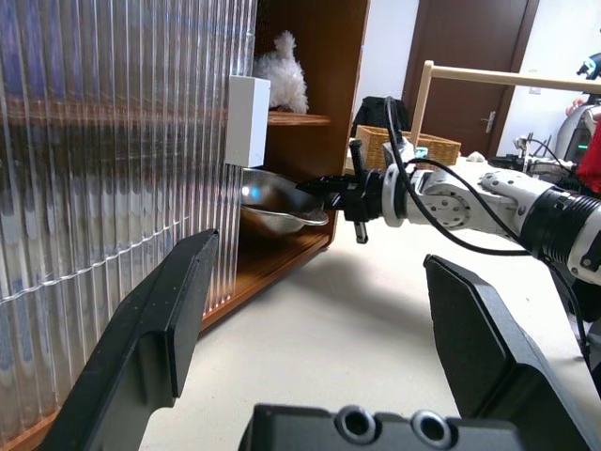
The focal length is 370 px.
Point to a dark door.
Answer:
(464, 62)

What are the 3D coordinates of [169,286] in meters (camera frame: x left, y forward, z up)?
(0.027, 0.075, -0.012)

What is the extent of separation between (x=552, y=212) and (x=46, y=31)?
1.136 feet

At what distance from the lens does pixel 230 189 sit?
278 millimetres

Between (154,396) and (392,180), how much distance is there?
33.7 centimetres

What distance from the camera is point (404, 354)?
31.3 cm

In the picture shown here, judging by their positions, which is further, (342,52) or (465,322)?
(342,52)

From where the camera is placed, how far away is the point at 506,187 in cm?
32.3

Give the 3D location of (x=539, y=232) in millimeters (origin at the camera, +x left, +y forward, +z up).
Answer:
(-197, 303, -4)

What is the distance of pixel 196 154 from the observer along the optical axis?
0.24 metres

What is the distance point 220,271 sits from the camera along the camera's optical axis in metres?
0.30

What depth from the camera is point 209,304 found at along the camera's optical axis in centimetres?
29.7

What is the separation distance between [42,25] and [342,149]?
0.34 metres

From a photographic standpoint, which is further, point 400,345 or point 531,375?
point 400,345

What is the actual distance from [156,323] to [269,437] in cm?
2.9

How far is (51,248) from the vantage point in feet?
0.55

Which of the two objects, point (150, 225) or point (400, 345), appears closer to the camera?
point (150, 225)

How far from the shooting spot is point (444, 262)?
101mm
